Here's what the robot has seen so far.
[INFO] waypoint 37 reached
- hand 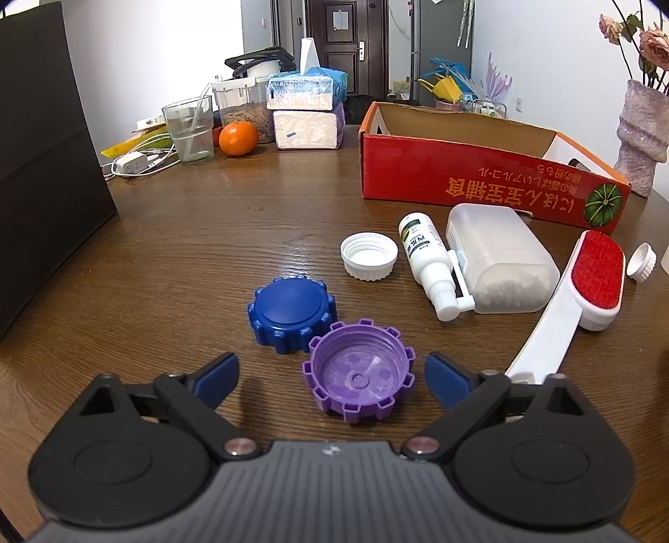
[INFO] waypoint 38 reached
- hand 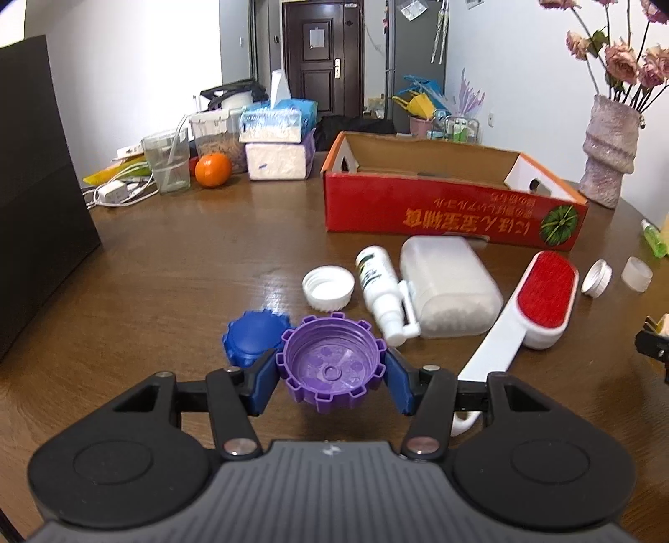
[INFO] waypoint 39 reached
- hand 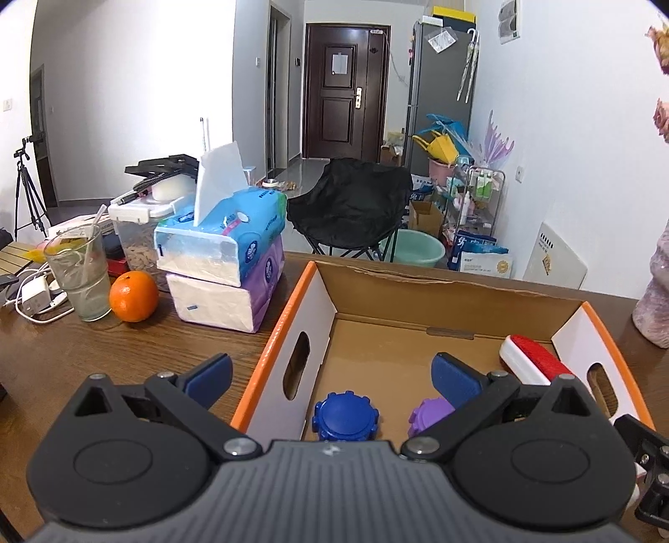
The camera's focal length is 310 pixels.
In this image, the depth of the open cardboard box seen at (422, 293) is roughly 32cm.
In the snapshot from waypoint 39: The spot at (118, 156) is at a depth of 246cm.
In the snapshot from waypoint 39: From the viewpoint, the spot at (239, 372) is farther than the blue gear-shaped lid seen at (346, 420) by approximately 6cm.
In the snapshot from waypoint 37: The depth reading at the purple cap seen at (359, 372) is 16cm.
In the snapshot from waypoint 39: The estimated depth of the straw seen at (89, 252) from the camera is 30cm.
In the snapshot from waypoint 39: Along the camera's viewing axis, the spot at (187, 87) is 206cm out.
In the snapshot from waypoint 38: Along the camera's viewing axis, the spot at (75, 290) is 27cm out.
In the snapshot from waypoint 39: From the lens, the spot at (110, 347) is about 29cm away.
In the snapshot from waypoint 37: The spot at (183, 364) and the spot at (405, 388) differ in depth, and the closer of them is the spot at (405, 388).
